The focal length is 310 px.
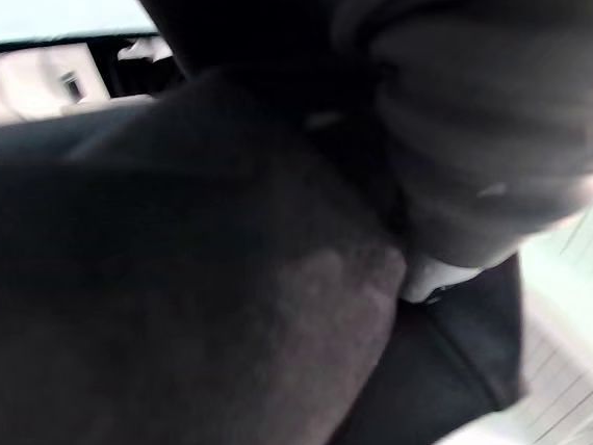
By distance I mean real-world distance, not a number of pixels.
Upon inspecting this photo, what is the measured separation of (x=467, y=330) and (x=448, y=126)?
7.4cm

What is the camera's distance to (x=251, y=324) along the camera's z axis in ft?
0.225

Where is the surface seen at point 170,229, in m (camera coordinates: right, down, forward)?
(-0.027, 0.001, 0.069)

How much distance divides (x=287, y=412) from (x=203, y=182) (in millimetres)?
62

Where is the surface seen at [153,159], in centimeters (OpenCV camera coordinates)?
(-3.2, -1.4, 7.2)

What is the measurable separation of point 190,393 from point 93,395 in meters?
0.017

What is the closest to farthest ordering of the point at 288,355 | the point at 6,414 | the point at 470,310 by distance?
1. the point at 6,414
2. the point at 288,355
3. the point at 470,310

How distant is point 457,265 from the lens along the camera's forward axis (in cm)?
8.6

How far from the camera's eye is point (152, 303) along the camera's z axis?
0.062 m

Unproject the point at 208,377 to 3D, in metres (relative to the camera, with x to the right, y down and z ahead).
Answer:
(-0.018, 0.031, 0.064)

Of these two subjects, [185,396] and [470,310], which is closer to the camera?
[185,396]

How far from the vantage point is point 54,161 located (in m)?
0.065

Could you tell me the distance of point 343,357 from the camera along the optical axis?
0.283 ft

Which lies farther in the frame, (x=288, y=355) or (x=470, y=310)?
(x=470, y=310)

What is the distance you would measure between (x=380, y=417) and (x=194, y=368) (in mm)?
68

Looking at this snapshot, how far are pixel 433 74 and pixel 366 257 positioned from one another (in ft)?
0.157

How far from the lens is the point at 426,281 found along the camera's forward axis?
92mm

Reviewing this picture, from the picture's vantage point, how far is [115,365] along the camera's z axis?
0.187 ft

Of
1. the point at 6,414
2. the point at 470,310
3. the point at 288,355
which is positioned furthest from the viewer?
the point at 470,310

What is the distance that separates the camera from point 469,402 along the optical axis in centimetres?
10.2

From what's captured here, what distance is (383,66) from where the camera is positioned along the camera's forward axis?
0.205ft

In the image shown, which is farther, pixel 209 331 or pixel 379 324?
pixel 379 324
